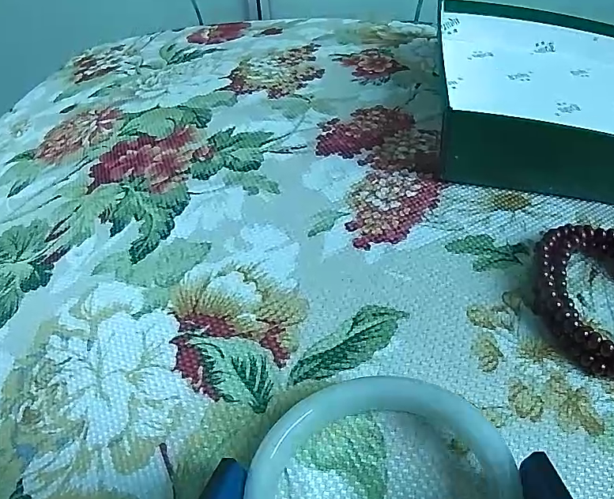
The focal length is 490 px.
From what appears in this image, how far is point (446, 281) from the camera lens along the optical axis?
0.164 meters

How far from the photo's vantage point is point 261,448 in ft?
0.401

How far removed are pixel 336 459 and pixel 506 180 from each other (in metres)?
0.139

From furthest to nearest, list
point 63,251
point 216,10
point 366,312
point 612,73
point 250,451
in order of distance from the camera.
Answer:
point 216,10 > point 612,73 > point 63,251 > point 366,312 > point 250,451

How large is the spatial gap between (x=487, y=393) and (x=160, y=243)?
0.140 meters

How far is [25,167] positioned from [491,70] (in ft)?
1.024

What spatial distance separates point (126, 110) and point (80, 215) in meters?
0.115

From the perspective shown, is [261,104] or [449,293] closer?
[449,293]

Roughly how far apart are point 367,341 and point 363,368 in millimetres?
10

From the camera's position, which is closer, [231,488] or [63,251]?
[231,488]

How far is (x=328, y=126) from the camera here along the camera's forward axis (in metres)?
0.249

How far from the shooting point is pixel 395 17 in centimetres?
43.8

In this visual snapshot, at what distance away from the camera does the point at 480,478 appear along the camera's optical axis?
11.2 centimetres

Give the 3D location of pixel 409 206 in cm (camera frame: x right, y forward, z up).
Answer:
(4.2, 19.6, 1.8)

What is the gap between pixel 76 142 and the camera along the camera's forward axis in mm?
288

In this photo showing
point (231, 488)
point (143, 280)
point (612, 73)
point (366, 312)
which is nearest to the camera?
point (231, 488)

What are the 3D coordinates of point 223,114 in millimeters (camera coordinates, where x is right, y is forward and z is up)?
(-50, 276, 80)

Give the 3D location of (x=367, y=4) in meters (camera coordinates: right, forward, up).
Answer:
(0.050, 0.435, 0.245)

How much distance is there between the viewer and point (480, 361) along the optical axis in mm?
139

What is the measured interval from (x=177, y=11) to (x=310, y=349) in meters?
0.470

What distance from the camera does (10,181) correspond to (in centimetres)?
27.1

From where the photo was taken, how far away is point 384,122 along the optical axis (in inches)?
9.86

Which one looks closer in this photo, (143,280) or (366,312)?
(366,312)
